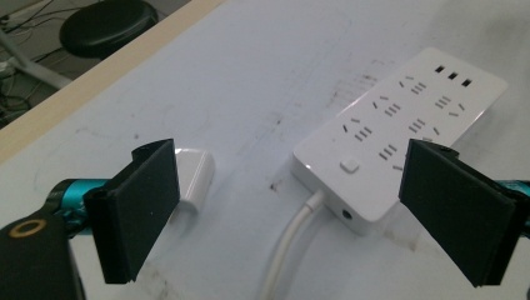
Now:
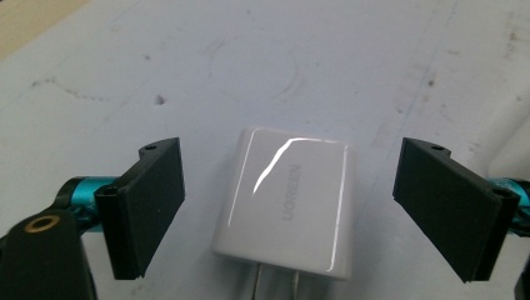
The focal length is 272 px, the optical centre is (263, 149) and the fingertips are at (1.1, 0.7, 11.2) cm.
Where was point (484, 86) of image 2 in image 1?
[307, 123]
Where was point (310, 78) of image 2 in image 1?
[213, 122]
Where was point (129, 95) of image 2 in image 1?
[121, 134]
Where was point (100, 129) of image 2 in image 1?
[106, 151]
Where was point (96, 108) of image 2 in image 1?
[104, 141]
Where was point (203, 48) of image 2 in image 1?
[161, 109]
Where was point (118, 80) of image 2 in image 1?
[117, 127]
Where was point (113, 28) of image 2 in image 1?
[117, 100]
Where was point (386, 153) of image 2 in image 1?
[243, 158]
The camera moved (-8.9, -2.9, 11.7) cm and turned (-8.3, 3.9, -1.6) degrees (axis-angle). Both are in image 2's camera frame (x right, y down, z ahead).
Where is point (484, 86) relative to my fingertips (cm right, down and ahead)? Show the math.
Match in image 1: (307, 123)
Lens distortion: small
Without the rotation = (307, 123) rotated by (8.3, -3.9, 1.6) degrees = (290, 84)
Shift in x = 290 - 484 = -194 px
Pixels from centre = 290 - 263 = 27 px
Depth = (focal length * move right - pixels from centre * move ahead) / shift = (272 * (-8.9) - 27 * 11.7) / (-194) = (-2420.8 - 315.9) / (-194) = -2736.7 / (-194) = 14.1 cm
Right of the camera = (x - centre x) * depth / focal length = (484 - 263) * 14.1 / 272 = 11.5 cm
Down from the camera = (y - centre y) * depth / focal length = (86 - 149) * 14.1 / 272 = -3.3 cm
Offset = (right, down, depth) - fingertips = (11.5, -3.3, 14.1) - (1.1, 0.7, 11.2) = (10.4, -4.0, 2.9) cm
Is that point where the fingertips would close? no
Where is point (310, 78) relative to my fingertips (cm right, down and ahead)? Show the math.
Match in image 1: (213, 122)
Lens distortion: small
Without the rotation = (213, 122) rotated by (8.3, -3.9, 1.6) degrees = (193, 79)
Shift in x = 193 - 310 = -117 px
Pixels from centre = 193 - 263 = -70 px
Depth = (focal length * move right - pixels from centre * move ahead) / shift = (272 * (-8.9) - (-70) * 11.7) / (-117) = (-2420.8 - (-819)) / (-117) = -1601.8 / (-117) = 13.7 cm
Right of the camera = (x - centre x) * depth / focal length = (310 - 263) * 13.7 / 272 = 2.4 cm
Down from the camera = (y - centre y) * depth / focal length = (78 - 149) * 13.7 / 272 = -3.6 cm
Offset = (right, down, depth) - fingertips = (2.4, -3.6, 13.7) - (1.1, 0.7, 11.2) = (1.3, -4.3, 2.5) cm
Is that point where the fingertips would close? no
